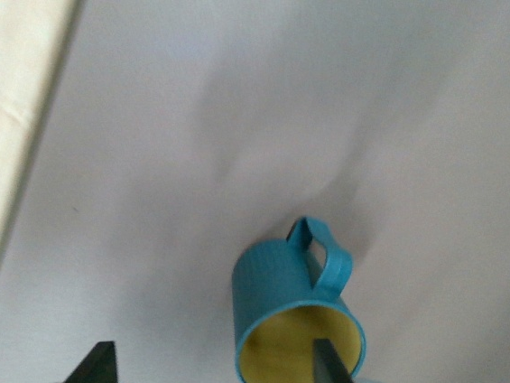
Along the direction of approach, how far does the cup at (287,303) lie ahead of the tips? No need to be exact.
I'd say 3 cm.
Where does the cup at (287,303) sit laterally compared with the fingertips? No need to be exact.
4 cm to the right or so.
